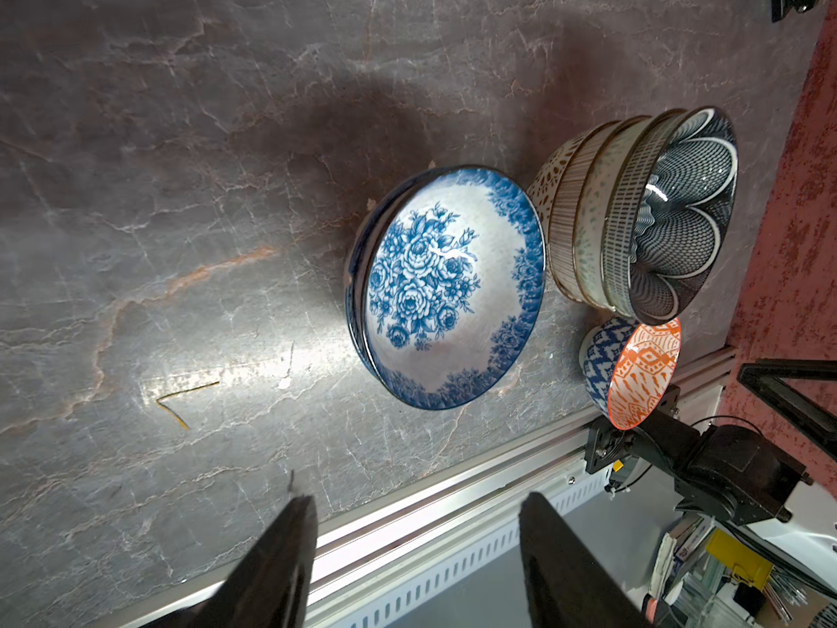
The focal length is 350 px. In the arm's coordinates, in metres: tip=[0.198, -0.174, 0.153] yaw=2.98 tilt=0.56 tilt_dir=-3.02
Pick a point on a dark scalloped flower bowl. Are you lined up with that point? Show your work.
Dark scalloped flower bowl: pixel (679, 219)
Going straight down, the gripper lands at: (294, 333)
Gap right in the picture ≈ 0.247 m
Gap up in the picture ≈ 0.057 m
Picture right, in the arm's axes = (cos(yaw), sin(yaw)) = (cos(2.98), sin(2.98)) = (-0.987, 0.161)
Picture up, in the arm's axes = (-sin(yaw), cos(yaw)) = (-0.161, -0.987)
Move = gap right × picture right + gap up × picture up = 0.247 × (-0.987, 0.161) + 0.057 × (-0.161, -0.987) = (-0.253, -0.016) m
Target = tip + move = (0.198, -0.174) + (-0.253, -0.016) = (-0.055, -0.190) m
Distance to move = √((-0.253)² + (-0.016)²) = 0.254 m
Lined up (within 0.02 m)? 0.254 ≥ 0.02, so no
